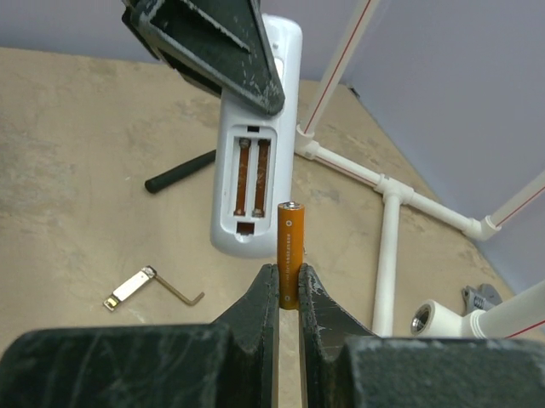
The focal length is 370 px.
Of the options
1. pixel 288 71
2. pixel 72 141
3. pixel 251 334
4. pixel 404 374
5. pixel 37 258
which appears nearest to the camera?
pixel 404 374

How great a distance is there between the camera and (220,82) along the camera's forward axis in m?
0.204

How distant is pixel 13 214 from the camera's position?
0.413 metres

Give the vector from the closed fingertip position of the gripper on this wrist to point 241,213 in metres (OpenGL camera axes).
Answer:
(-0.025, 0.022, -0.067)

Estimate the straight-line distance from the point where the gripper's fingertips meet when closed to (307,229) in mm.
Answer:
400

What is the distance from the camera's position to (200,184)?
53.3 centimetres

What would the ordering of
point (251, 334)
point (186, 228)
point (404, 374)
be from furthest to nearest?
point (186, 228)
point (251, 334)
point (404, 374)

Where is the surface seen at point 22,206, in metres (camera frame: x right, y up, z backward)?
(-0.276, -0.003, -0.423)

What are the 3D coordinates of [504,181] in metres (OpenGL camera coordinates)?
(0.414, 0.040, -0.631)

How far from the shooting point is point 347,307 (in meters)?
0.474

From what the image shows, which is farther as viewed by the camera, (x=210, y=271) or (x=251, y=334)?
(x=210, y=271)

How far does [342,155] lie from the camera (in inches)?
27.88

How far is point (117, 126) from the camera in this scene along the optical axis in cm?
55.4

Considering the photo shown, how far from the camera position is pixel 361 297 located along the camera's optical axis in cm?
49.2

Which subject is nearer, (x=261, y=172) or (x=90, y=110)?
(x=261, y=172)

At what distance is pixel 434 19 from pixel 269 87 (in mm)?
695

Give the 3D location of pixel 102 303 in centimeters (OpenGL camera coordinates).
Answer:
(-17.0, -10.1, -38.0)

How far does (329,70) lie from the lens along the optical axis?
0.543 meters

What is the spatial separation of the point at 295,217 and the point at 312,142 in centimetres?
52.3

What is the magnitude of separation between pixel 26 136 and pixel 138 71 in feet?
0.782

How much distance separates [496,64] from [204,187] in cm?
54.8

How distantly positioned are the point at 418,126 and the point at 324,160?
279mm

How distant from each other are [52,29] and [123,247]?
430mm

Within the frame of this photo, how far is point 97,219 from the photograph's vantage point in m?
0.442

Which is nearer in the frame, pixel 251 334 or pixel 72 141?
pixel 251 334

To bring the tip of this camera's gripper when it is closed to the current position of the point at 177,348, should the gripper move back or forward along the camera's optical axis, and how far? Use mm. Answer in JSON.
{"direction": "back", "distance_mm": 115}

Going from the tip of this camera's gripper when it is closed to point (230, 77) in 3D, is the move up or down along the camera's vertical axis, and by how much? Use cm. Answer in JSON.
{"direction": "up", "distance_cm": 9.7}
